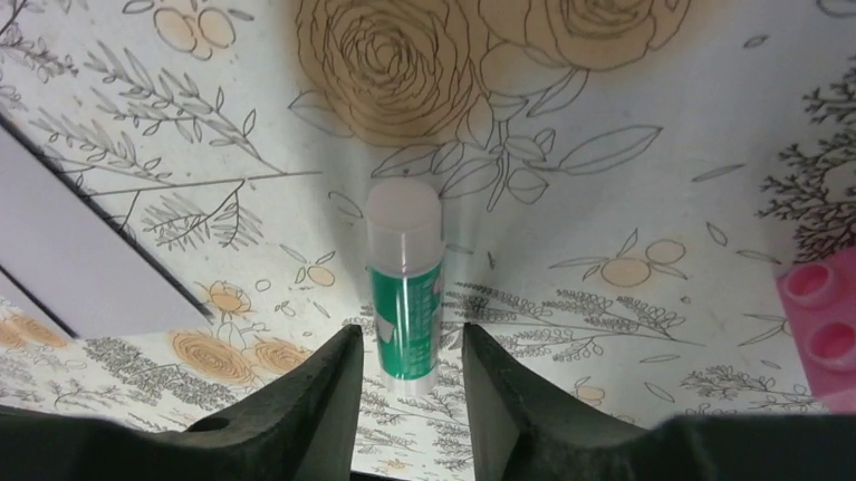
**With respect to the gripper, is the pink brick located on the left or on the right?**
To reach the pink brick, the hand has to go right.

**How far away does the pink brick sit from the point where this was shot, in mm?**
The pink brick sits 97 millimetres from the camera.

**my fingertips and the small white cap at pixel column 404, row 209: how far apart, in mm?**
Distance from the claw tips to the small white cap at pixel column 404, row 209 is estimated at 48 millimetres.

